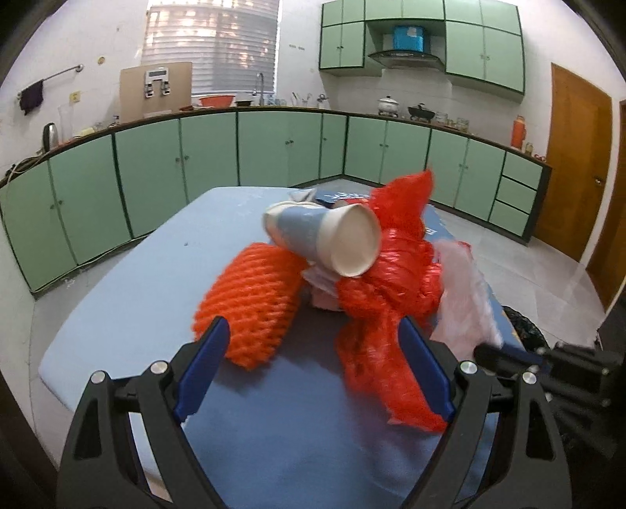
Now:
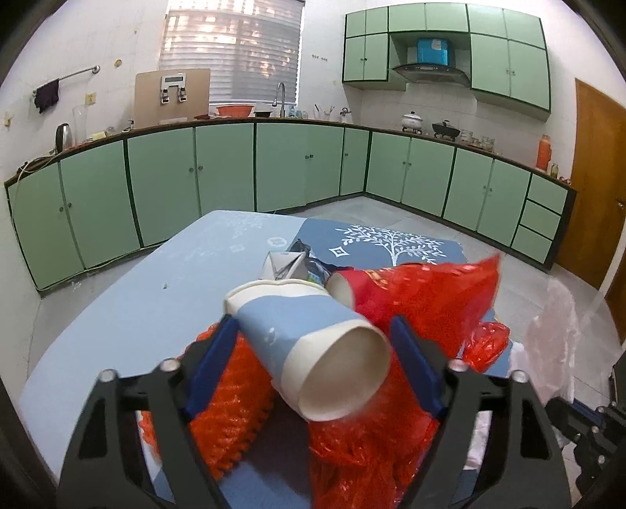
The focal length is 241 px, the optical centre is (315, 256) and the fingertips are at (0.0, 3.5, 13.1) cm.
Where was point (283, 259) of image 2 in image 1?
[300, 194]
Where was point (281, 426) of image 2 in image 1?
[305, 326]
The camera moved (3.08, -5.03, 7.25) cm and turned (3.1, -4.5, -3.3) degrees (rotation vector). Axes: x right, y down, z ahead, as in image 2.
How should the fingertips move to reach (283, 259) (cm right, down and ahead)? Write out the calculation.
Same point in image 1: (300, 194)
Lens distortion: small
Without the rotation = (300, 194) rotated by (-3.1, 4.5, 3.3) degrees = (322, 208)
Parallax in y = 208 - 259 = -51 px
Pixels from centre = 208 - 256 = -48 px
Depth = (focal length * move down - pixels from centre * move ahead) / parallax = (241 * (-5.03) - (-48) * 7.25) / (-51) = (-1212.23 - (-348)) / (-51) = -864.23 / (-51) = 16.9 cm
Right of the camera = (x - centre x) * depth / focal length = (283 - 315) * 16.9 / 241 = -2.2 cm
Down from the camera = (y - centre y) * depth / focal length = (259 - 256) * 16.9 / 241 = 0.2 cm
From the fingertips = (right, down, depth) - fingertips = (-2.2, 0.2, 16.9) - (0.0, 3.5, 13.1) = (-2.2, -3.3, 3.8) cm
Between the fingers? no
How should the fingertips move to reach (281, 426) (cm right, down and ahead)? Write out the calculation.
Same point in image 1: (305, 326)
Lens distortion: too large to triangulate
Estimated depth ~ 14.7 cm
Right of the camera ~ -2.5 cm
Down from the camera ~ 12.7 cm
From the fingertips = (right, down, depth) - fingertips = (-2.5, 12.7, 14.7) - (0.0, 3.5, 13.1) = (-2.5, 9.2, 1.6) cm
Between the fingers? no
